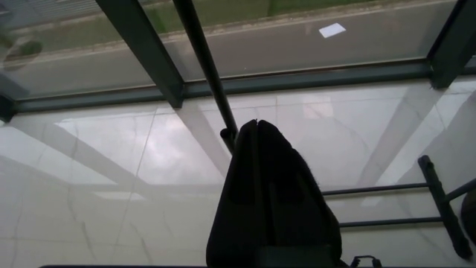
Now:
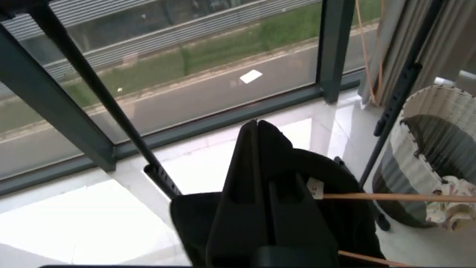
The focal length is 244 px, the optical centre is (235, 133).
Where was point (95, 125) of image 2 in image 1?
[169, 57]
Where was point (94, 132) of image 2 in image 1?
[168, 66]
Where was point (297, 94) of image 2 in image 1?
[397, 67]
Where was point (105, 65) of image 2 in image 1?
out of view
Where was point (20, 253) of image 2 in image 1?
[97, 160]
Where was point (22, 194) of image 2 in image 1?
[101, 109]
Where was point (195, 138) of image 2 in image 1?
[264, 94]
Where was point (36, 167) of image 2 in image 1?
[114, 87]
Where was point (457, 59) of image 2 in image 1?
out of view
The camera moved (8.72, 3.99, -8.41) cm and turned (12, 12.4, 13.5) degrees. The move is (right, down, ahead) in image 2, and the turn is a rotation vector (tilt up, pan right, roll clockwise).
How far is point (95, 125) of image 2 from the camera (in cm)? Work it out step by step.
Match in image 1: (169, 57)
Lens distortion: small
With the camera's turn undone = (169, 57) rotated by (-12, -12.4, -13.5) degrees = (100, 130)
Shift in x = 100 - 95 = 5 px, too small to triangulate
Estimated depth ~ 140.2 cm
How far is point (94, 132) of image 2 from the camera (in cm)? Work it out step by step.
Match in image 1: (168, 66)
Lens distortion: small
With the camera's turn undone = (168, 66) rotated by (-12, -12.4, -13.5) degrees = (101, 140)
Shift in y = 140 - 132 = 8 px, too small to triangulate
Estimated depth ~ 138.2 cm
